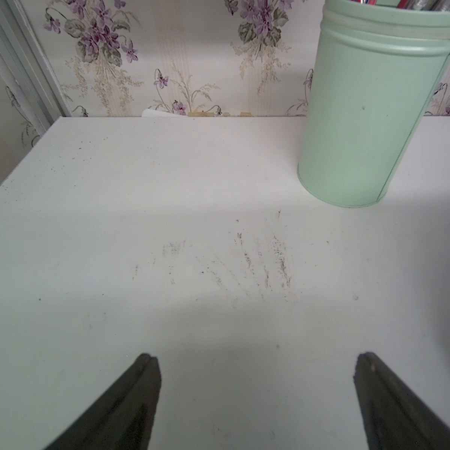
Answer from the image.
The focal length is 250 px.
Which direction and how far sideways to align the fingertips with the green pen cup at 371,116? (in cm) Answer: 8.9 cm right
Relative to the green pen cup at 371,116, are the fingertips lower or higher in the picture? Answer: lower
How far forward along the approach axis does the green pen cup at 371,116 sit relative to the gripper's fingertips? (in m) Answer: 0.152 m
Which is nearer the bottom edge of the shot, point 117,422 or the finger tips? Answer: point 117,422
